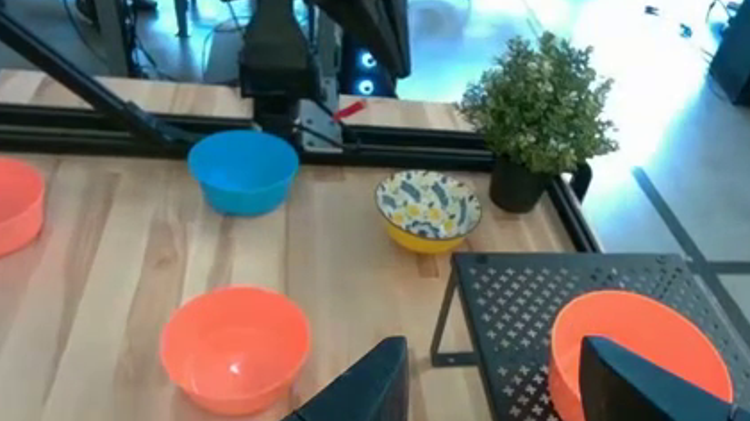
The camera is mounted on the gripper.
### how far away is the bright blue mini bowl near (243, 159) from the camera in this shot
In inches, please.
approximately 27.4 inches

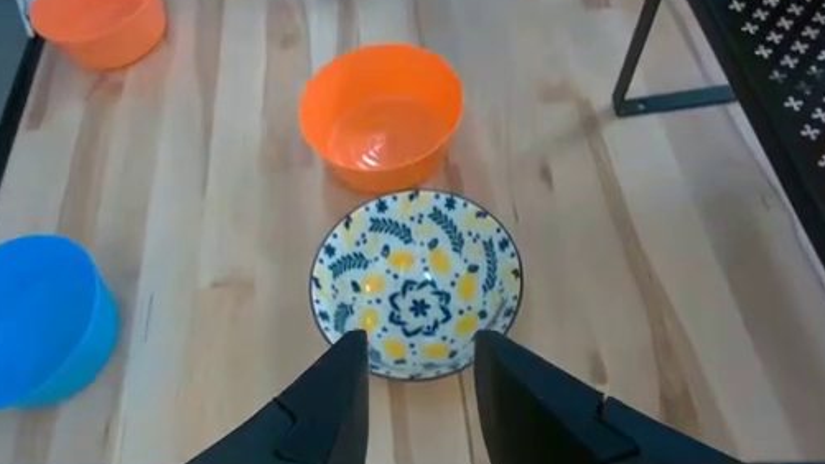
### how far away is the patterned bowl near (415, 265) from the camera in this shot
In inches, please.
approximately 13.9 inches

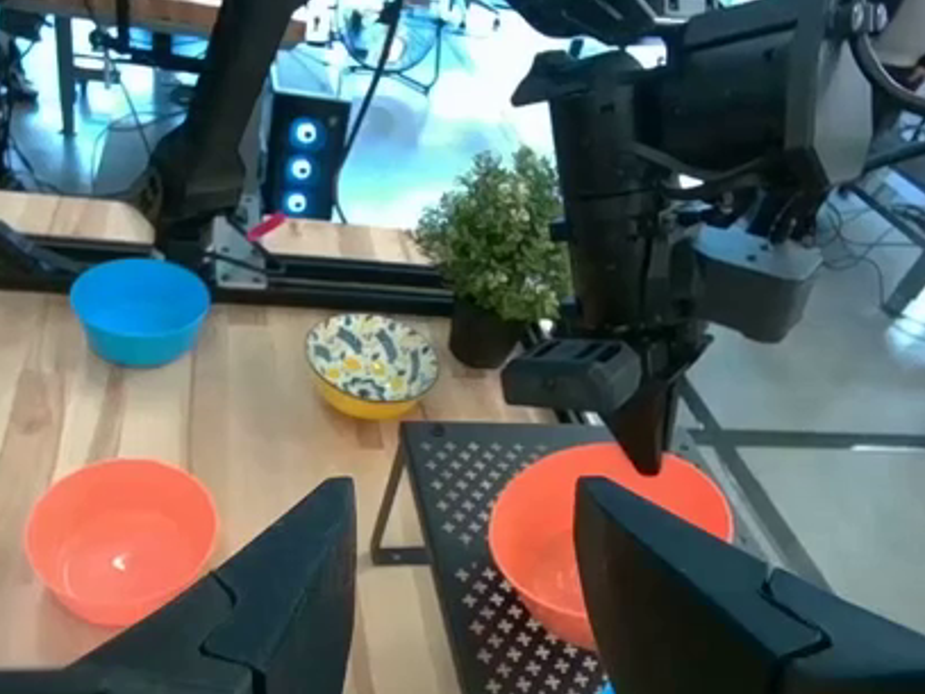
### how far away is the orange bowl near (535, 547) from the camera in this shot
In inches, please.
approximately 15.2 inches

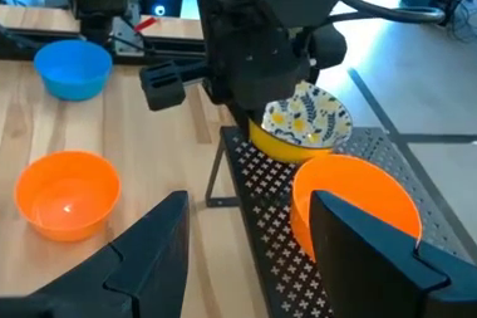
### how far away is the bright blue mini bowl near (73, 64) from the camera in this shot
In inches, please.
approximately 27.4 inches

